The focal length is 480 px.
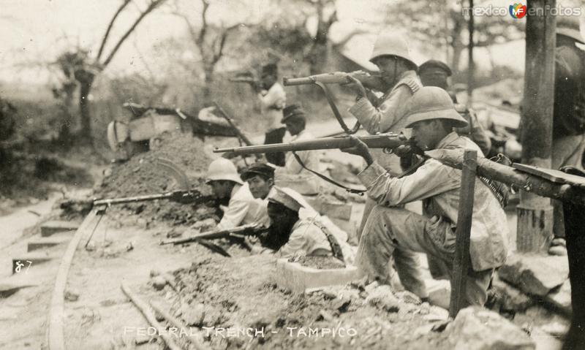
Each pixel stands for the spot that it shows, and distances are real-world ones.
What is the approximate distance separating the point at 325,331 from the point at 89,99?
553 inches

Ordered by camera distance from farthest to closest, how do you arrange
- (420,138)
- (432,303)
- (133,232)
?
1. (133,232)
2. (432,303)
3. (420,138)

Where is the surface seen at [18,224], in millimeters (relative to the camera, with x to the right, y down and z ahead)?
(-6051, 1099, 10672)

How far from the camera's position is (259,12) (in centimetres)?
1680

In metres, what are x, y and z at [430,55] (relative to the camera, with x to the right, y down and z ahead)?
(5.22, -4.54, 18.28)

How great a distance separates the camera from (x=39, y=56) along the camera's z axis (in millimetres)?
12680

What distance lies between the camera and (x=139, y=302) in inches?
164

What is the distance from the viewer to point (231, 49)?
17109mm

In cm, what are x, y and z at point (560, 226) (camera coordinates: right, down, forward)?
(282, 55, 509)

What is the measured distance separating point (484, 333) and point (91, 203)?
316 inches

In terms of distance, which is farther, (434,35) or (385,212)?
(434,35)

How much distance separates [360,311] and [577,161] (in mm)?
3545

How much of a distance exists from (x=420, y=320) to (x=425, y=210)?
1.21 m

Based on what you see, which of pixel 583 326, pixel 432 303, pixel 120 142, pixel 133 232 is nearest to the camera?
pixel 583 326

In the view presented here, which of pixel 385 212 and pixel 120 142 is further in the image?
pixel 120 142

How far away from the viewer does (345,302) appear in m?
3.16

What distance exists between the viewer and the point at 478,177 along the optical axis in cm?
327

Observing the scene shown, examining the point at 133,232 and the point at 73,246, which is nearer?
the point at 73,246

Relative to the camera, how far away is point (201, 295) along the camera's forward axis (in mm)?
3998

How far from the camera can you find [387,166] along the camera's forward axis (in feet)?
14.9

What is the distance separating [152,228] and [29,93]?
8.59 metres

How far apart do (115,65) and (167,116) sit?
13.0ft

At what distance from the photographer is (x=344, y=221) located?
6.55 metres
